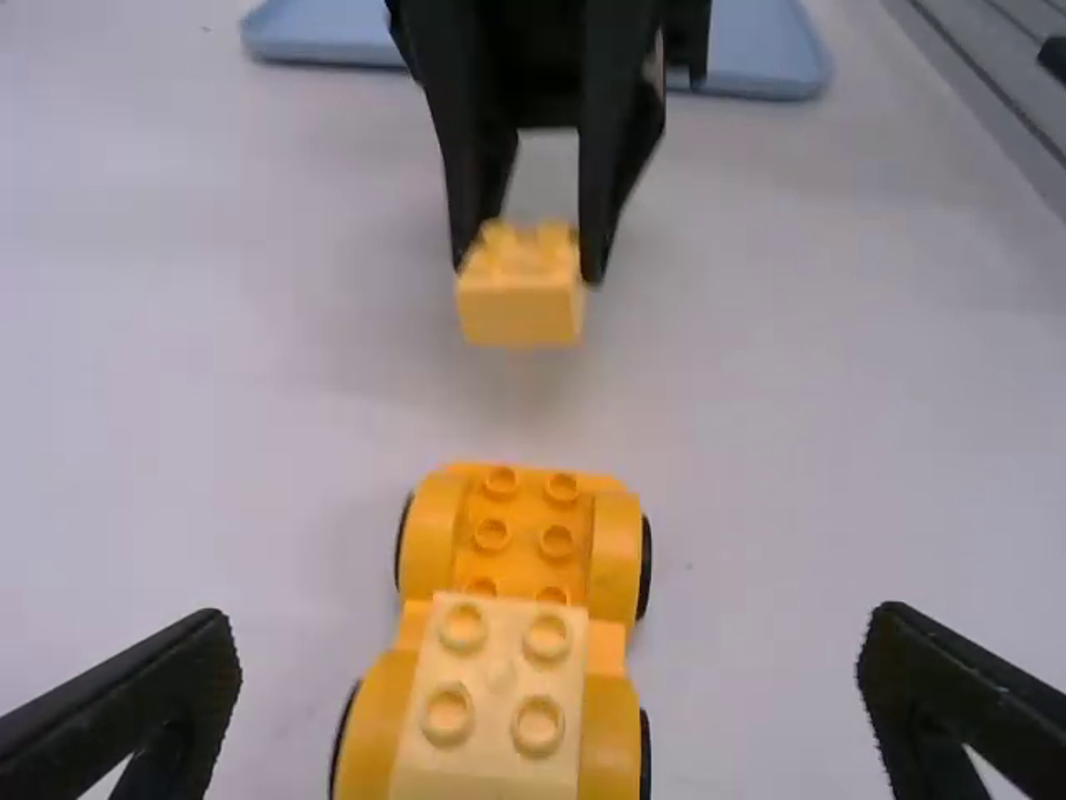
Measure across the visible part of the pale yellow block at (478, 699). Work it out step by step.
Real size: about 3.2 cm
Endpoints: (412, 695), (581, 707)
Size in the image = sqrt((581 - 412)^2 + (707 - 695)^2) = 169 px
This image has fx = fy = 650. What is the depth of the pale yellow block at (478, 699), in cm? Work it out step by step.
Depth = focal length * real size / size in the image = 650 * 3.2 / 169 = 12.3 cm
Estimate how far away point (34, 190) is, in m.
0.306
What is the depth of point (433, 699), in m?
0.119
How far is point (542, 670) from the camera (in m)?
0.124
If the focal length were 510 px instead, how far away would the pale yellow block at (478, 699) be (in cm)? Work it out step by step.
Depth = focal length * real size / size in the image = 510 * 3.2 / 169 = 9.7 cm
